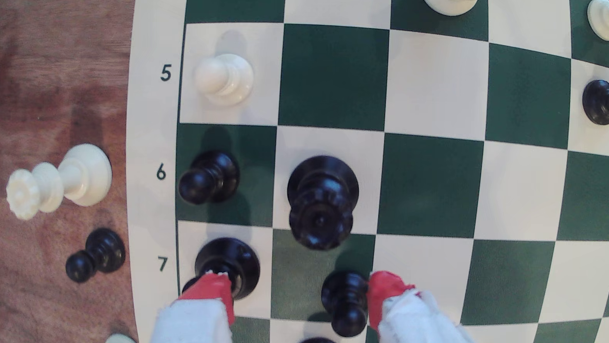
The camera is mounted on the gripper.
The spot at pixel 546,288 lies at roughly 0.167 metres from the camera.
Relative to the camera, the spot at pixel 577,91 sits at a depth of 0.156 metres.
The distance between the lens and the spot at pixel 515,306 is 0.169 metres.
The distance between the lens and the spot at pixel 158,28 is 0.161 metres.
